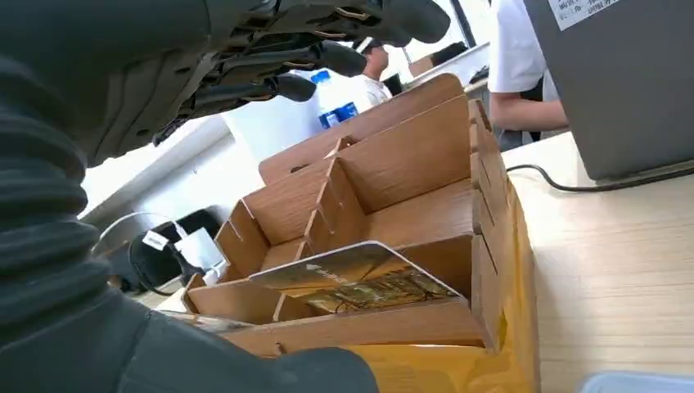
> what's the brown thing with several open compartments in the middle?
It's a wooden desk organizer with divided compartments.
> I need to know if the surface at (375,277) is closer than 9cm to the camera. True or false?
false
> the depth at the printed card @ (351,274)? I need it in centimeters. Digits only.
11.6
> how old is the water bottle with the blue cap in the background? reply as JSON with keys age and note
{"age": null, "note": "can't tell the bottle's age from a photo"}
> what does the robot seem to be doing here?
Probably handling cards at an organizer
